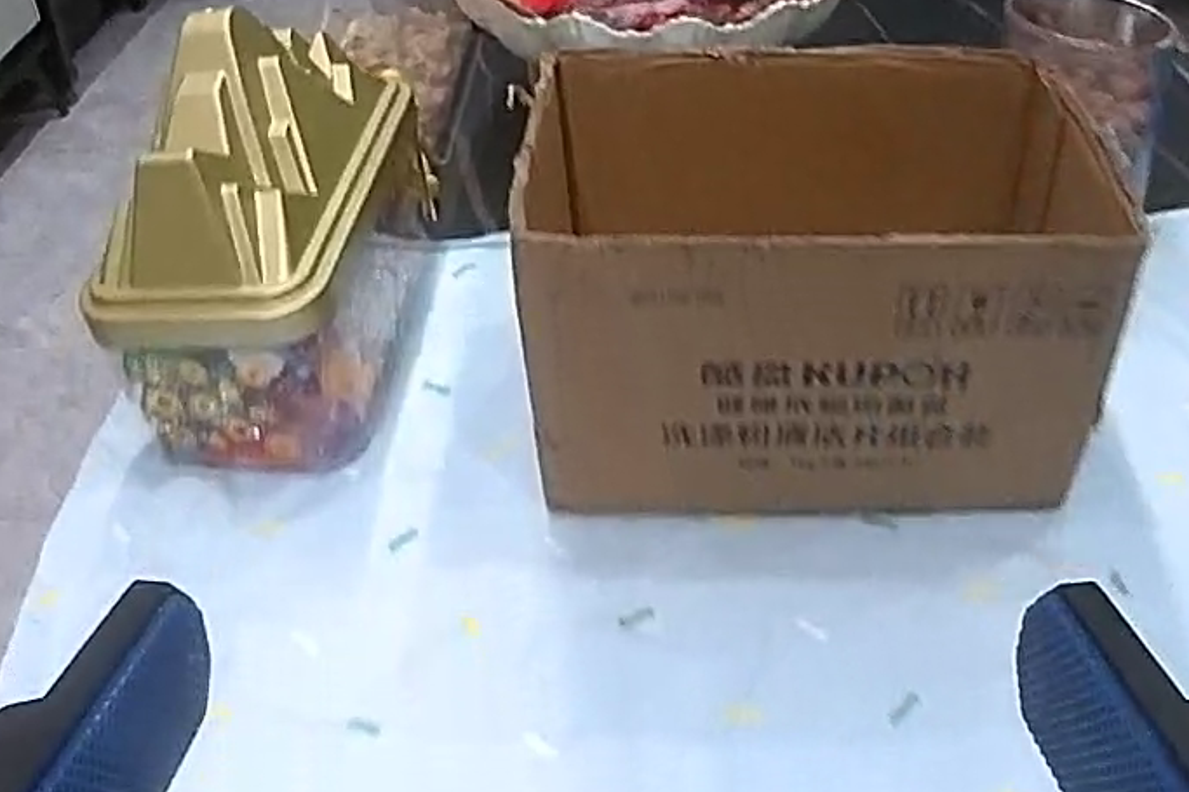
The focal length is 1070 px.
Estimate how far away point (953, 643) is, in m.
0.402
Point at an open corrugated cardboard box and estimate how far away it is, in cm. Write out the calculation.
Position in the image: (827, 281)
Opposite edges: (511, 283), (1138, 274)
Apparent span = sqrt((1138 - 511)**2 + (283 - 274)**2) = 627 px
Actual span ~ 23.0 cm
Distance = focal length * actual span / apparent span = 1070 * 23.0 / 627 = 39.3 cm
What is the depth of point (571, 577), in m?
0.443
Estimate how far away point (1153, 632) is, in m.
0.391
